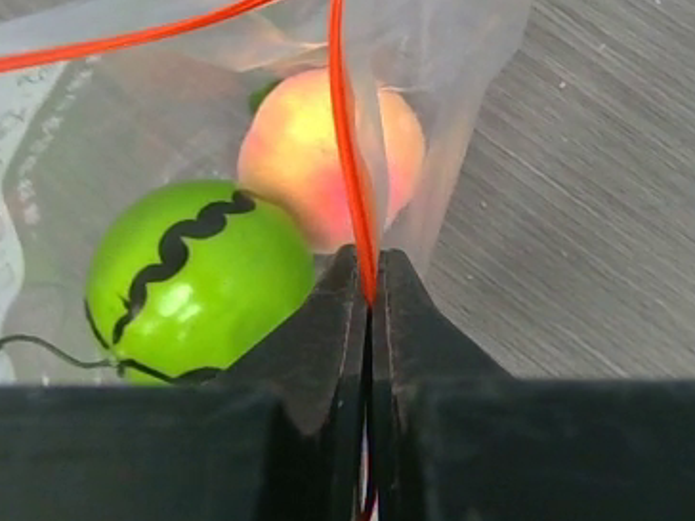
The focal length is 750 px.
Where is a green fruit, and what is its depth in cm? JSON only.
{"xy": [203, 268], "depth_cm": 24.0}
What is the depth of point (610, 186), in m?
0.35
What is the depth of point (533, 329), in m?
0.35
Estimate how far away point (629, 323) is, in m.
0.34
